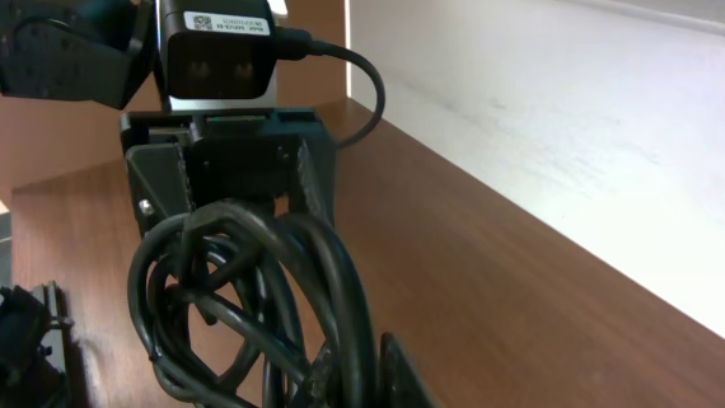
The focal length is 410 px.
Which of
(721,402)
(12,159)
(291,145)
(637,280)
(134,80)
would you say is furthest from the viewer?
(12,159)

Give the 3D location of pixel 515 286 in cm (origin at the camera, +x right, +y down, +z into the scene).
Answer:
(23.6, 12.7, 62.9)

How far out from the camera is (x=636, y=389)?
0.495 metres

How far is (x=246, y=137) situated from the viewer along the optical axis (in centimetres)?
20.4

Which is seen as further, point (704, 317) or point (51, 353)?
point (704, 317)

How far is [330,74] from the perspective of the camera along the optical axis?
1.143 m

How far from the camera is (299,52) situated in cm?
18.9

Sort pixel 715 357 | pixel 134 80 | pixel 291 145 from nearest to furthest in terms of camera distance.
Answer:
1. pixel 291 145
2. pixel 134 80
3. pixel 715 357

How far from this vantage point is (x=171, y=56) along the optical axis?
0.561 ft

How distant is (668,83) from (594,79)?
0.097 m

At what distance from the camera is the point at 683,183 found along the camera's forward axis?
1.741 ft

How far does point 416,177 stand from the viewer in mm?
868

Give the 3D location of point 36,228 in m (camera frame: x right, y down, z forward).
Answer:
(-0.589, 0.044, 0.752)

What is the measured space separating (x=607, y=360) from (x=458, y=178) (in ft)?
1.443

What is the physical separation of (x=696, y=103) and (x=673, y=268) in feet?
0.778

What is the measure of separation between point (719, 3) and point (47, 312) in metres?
0.825

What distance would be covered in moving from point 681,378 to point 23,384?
0.759 meters

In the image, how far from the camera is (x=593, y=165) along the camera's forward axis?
631mm

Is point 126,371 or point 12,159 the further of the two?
point 12,159

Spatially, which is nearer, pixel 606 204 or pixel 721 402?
pixel 721 402

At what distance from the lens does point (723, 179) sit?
0.491 m

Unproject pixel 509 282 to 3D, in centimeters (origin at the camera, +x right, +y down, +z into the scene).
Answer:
(22.9, 12.3, 63.6)

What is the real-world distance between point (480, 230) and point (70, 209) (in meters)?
0.771
